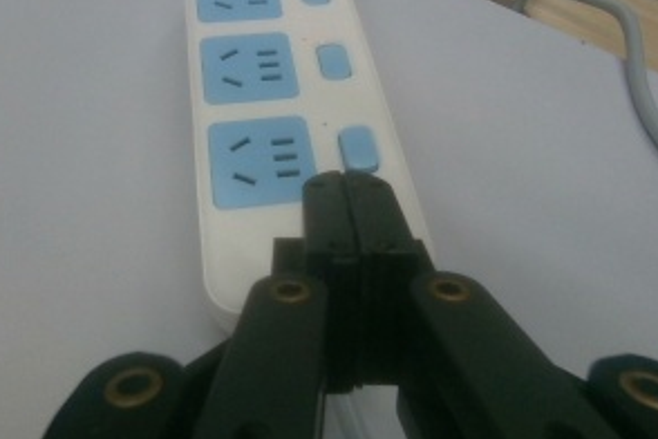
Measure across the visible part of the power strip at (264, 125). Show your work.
Physical span ≈ 7.1 cm
Edges: (195, 148), (378, 88)
Span in pixels = √((378 − 195)² + (148 − 88)²) = 193 px
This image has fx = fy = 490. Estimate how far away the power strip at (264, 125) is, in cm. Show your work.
Depth = focal length × physical span / span in pixels = 490 × 7.1 / 193 = 18.0 cm
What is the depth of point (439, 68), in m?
0.231
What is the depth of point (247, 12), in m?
0.198
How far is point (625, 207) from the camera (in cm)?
19.9
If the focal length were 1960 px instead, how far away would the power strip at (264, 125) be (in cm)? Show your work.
Depth = focal length × physical span / span in pixels = 1960 × 7.1 / 193 = 72.1 cm
